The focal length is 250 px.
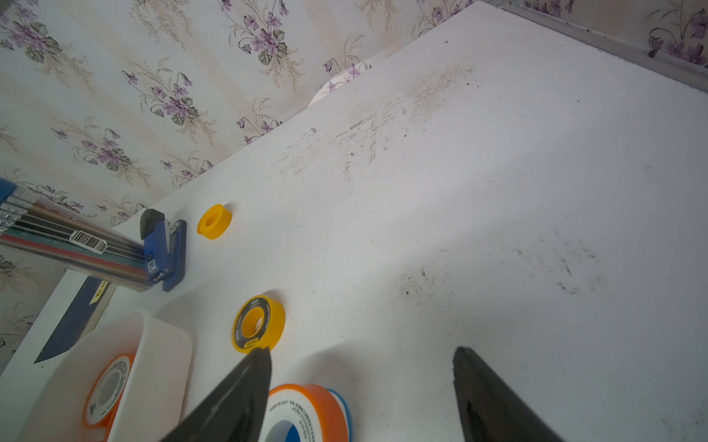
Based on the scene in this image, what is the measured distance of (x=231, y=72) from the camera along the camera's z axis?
0.505 metres

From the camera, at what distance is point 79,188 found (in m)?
0.613

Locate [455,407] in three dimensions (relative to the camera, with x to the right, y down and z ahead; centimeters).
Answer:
(6.7, 11.9, 16.8)

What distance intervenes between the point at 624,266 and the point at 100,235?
23.28 inches

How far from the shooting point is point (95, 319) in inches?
17.19

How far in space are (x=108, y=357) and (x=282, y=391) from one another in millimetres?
293

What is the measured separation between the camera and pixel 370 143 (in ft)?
1.192

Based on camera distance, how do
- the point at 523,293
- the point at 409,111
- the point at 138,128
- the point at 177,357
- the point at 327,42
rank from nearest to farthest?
1. the point at 523,293
2. the point at 177,357
3. the point at 409,111
4. the point at 327,42
5. the point at 138,128

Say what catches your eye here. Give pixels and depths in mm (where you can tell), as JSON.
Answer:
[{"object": "plain yellow roll", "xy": [214, 222], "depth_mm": 405}, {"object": "black-labelled yellow roll", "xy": [258, 323], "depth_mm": 266}, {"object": "barcoded pencil tube", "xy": [57, 237]}, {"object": "blue stapler", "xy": [164, 252], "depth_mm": 396}]

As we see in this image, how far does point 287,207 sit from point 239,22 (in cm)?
35.5

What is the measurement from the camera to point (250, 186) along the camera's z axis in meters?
0.452

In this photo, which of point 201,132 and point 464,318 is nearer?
point 464,318

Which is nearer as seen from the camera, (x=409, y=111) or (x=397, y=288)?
(x=397, y=288)

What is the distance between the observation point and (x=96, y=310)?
1.452 feet

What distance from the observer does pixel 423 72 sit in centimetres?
40.2

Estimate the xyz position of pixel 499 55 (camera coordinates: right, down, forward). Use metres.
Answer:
(0.198, -0.210, 0.341)

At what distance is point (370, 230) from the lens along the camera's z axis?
278 millimetres

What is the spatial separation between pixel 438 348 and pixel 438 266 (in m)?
0.063
